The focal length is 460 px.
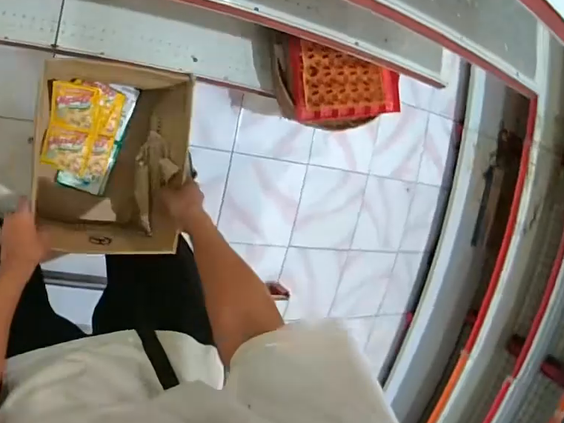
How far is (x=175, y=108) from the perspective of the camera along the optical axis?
75.1 centimetres

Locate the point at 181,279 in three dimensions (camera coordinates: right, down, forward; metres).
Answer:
(-0.177, 0.123, 0.801)

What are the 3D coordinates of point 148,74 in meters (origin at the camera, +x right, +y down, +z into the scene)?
(-0.226, -0.239, 0.745)

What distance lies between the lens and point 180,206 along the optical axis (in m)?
0.685

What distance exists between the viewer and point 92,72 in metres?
0.739

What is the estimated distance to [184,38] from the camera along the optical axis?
1.089 meters

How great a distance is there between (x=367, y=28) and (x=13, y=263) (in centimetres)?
80.1

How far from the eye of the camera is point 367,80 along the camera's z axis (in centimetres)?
126.3

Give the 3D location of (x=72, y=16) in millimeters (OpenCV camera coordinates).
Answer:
(-485, -479, 946)

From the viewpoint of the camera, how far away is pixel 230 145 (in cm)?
142.9

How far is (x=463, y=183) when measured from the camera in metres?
2.030

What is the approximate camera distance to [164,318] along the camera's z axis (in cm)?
69.1

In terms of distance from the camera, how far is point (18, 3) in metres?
0.851
